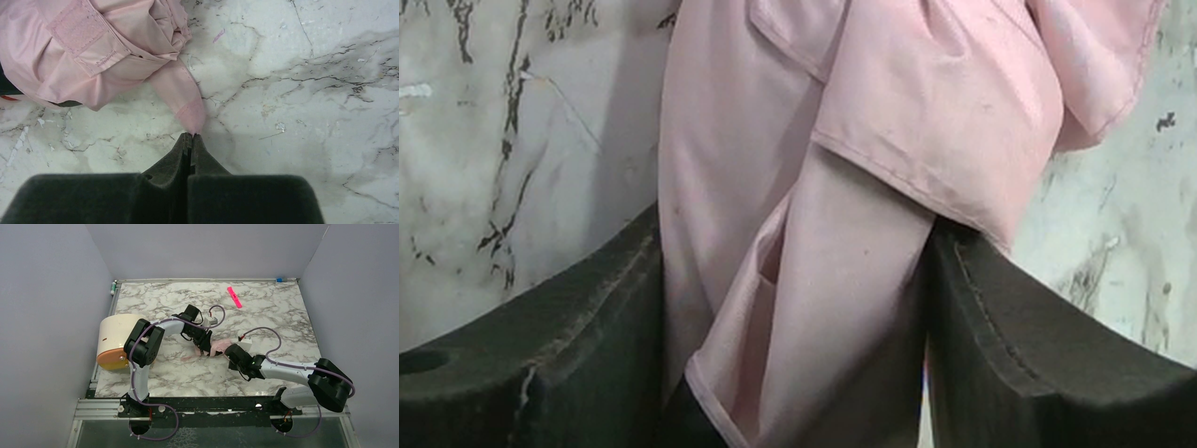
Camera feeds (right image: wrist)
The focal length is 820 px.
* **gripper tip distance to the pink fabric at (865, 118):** 5.4 centimeters
